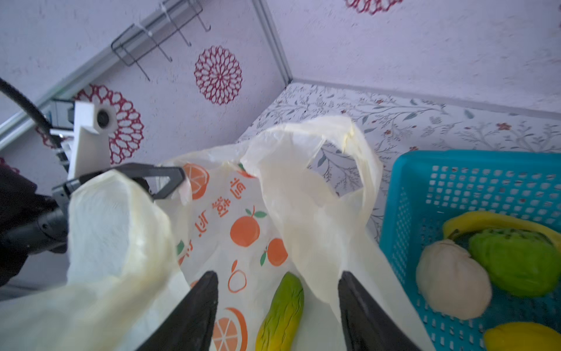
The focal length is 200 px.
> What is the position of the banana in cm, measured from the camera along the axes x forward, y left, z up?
(27.0, -28.5, -6.2)
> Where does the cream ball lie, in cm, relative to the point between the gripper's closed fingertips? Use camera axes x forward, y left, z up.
(13.1, -20.1, -6.7)
